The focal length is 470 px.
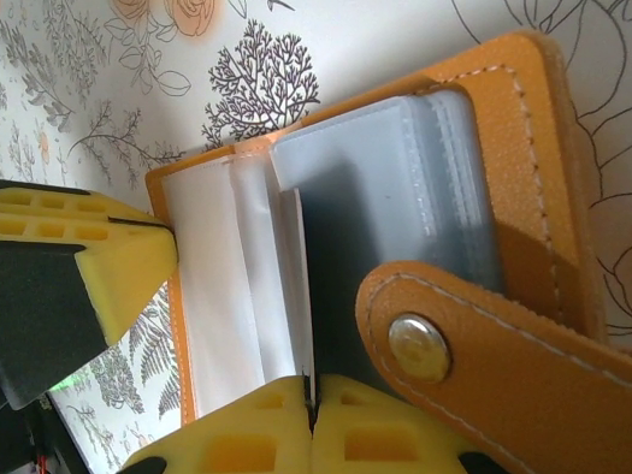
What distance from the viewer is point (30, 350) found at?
140mm

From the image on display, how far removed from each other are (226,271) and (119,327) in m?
0.039

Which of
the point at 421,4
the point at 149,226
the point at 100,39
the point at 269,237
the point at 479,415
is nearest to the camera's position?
the point at 479,415

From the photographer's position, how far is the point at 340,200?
0.309 ft

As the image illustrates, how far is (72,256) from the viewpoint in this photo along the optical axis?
0.438 feet

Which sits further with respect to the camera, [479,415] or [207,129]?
[207,129]

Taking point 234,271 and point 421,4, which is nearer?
point 421,4

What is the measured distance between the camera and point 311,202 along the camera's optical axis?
0.333 feet

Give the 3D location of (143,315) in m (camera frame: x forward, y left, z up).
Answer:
(0.212, 0.078, -0.036)

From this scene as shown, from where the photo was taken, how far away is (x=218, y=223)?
0.148m

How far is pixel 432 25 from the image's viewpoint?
91 mm

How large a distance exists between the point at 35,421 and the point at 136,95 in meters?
0.316

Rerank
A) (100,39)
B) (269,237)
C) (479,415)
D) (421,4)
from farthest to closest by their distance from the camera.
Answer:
(100,39) > (269,237) > (421,4) > (479,415)

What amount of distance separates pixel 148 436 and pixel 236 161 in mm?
173

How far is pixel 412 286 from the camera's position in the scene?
0.219 ft

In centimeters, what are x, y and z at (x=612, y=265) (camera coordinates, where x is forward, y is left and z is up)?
(7.9, -4.9, -0.5)

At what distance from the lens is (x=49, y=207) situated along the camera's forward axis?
0.532ft

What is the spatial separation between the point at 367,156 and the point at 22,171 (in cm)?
29.5

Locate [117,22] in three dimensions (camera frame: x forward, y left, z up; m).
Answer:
(0.175, 0.076, 0.082)

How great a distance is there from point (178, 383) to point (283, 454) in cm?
15.1

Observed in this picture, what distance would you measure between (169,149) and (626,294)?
143 mm

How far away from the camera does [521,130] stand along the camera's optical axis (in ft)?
0.220
